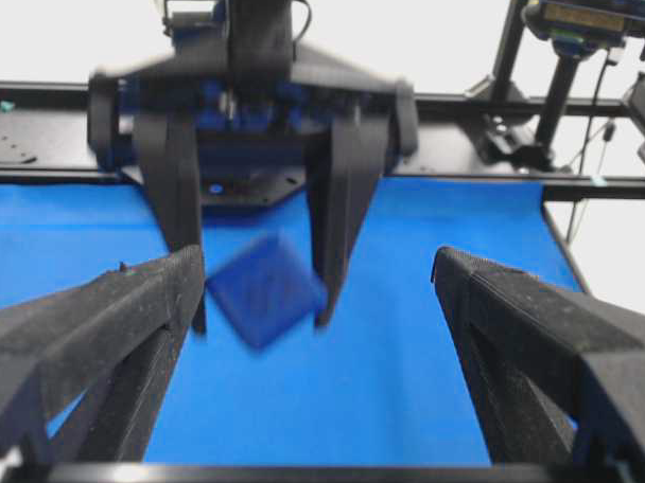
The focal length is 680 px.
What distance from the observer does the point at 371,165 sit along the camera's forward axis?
0.850ft

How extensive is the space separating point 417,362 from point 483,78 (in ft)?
1.373

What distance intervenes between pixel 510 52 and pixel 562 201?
193 mm

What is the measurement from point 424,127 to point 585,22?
372 millimetres

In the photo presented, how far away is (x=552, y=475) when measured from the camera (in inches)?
3.23

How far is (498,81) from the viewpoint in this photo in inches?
30.93

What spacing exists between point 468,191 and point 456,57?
0.403 metres

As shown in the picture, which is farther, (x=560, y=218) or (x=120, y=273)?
(x=560, y=218)

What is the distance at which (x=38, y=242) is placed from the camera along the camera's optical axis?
57.3cm

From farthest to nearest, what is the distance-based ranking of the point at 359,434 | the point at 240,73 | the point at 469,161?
the point at 469,161
the point at 359,434
the point at 240,73

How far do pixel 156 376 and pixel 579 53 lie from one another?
0.402 m

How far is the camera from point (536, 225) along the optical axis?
648mm

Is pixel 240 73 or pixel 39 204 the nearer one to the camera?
pixel 240 73

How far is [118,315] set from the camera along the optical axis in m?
0.115

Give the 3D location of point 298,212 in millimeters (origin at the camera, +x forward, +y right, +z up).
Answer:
(629, -22, 27)

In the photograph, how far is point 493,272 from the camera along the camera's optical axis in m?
0.135

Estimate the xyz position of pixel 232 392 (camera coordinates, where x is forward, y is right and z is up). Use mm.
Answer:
(476, -63, -107)

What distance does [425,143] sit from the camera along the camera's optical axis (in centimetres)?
74.8

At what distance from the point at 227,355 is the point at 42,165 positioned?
28.6 cm

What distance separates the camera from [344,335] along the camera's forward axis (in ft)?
1.720

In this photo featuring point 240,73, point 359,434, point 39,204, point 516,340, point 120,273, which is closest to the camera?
point 516,340

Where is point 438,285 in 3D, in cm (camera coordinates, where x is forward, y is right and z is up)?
(16.1, 2.8, -1.0)

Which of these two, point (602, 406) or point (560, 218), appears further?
point (560, 218)
